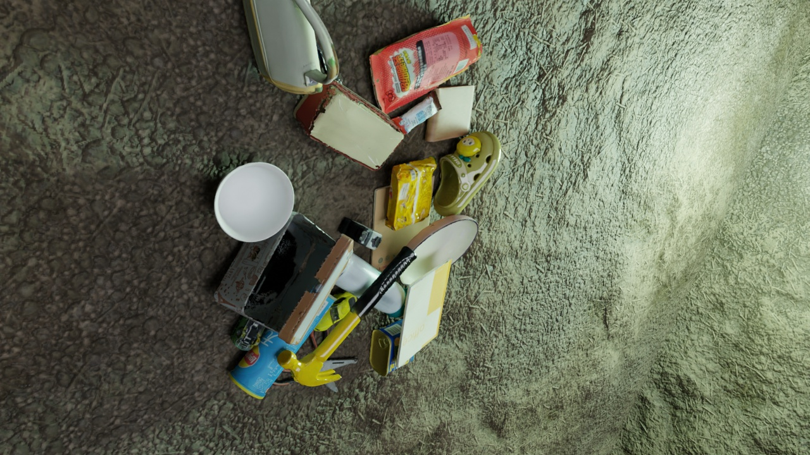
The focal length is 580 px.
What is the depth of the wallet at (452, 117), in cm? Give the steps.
Edges: (449, 86), (449, 139)
Actual size ≈ 9.9 cm
Size in the image = 139 − 86 = 53 px
Depth = focal length × actual size ÷ size in the image = 580 × 9.9 ÷ 53 = 108.3 cm
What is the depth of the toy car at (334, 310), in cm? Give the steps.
Edges: (346, 291), (322, 331)
Actual size ≈ 8.5 cm
Size in the image = √((346 − 322)² + (331 − 291)²) = 47 px
Depth = focal length × actual size ÷ size in the image = 580 × 8.5 ÷ 47 = 104.9 cm
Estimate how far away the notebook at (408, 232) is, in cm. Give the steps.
Edges: (381, 186), (381, 271)
Actual size ≈ 16.5 cm
Size in the image = 271 − 186 = 85 px
Depth = focal length × actual size ÷ size in the image = 580 × 16.5 ÷ 85 = 112.6 cm
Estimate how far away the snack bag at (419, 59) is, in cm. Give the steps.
Edges: (373, 86), (477, 34)
Actual size ≈ 19.6 cm
Size in the image = √((477 − 373)² + (86 − 34)²) = 116 px
Depth = focal length × actual size ÷ size in the image = 580 × 19.6 ÷ 116 = 98.0 cm
